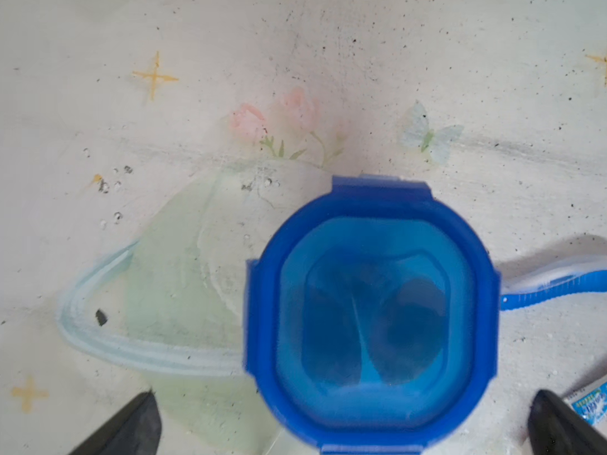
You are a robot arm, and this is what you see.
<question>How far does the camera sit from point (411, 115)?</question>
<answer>Approximately 0.262 meters</answer>
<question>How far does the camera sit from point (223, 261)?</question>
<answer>Approximately 0.274 meters</answer>
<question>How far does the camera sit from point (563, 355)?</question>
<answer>Approximately 0.267 meters</answer>
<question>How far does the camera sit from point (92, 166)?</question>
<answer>Approximately 0.274 meters</answer>
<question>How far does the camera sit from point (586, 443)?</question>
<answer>Approximately 0.072 meters</answer>
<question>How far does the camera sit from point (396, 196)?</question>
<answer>Approximately 0.120 meters</answer>
